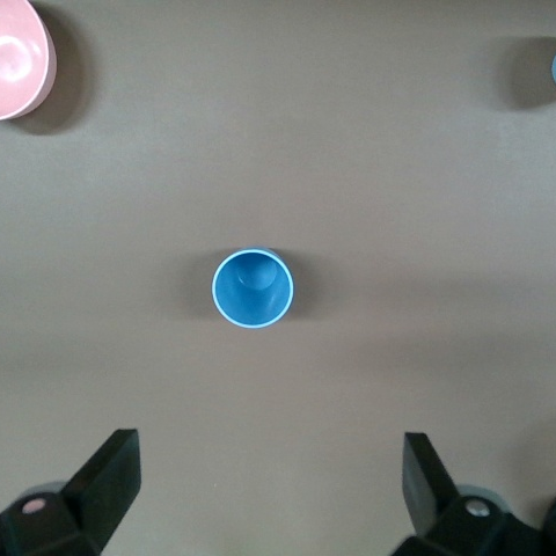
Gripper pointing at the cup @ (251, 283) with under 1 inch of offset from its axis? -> No
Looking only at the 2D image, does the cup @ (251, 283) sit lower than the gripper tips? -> No
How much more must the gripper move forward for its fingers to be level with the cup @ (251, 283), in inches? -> 15 inches
